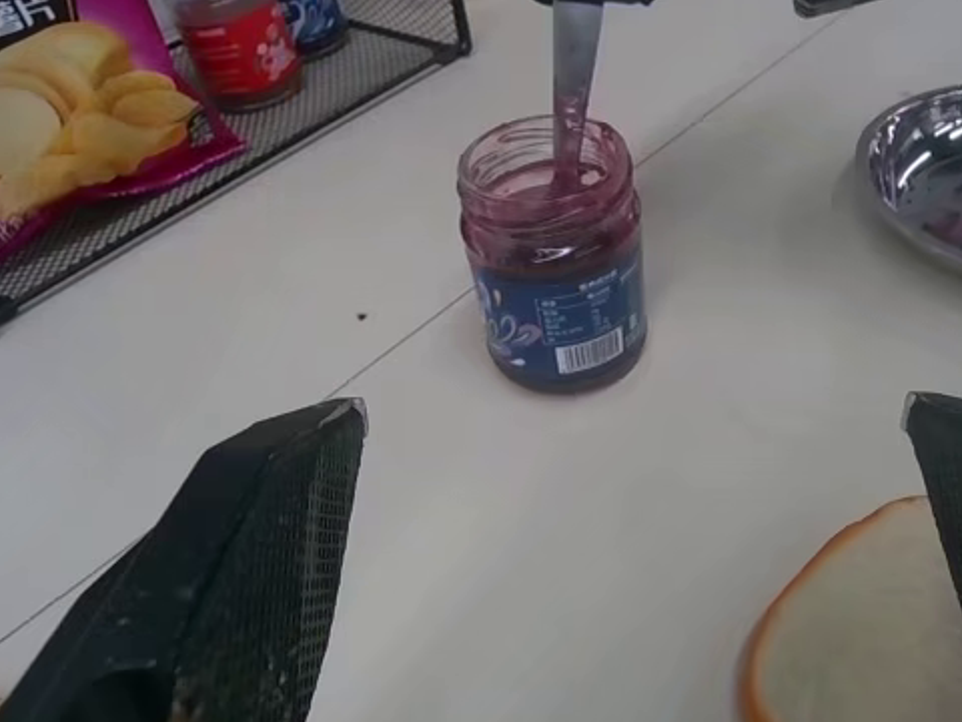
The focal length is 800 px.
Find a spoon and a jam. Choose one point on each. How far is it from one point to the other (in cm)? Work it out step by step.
Spoon: at (574, 91), depth ≈ 23.5 cm
Jam: at (556, 259), depth ≈ 23.4 cm
Difference across the image ≈ 5.1 cm
Depth difference = 23.5 - 23.4 = 0.1 cm
Distance = √(difference across the image² + depth difference²) = √(5.1² + 0.1²) = 5.1 cm
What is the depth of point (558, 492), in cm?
24.9
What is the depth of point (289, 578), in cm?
7.5
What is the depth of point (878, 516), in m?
0.22
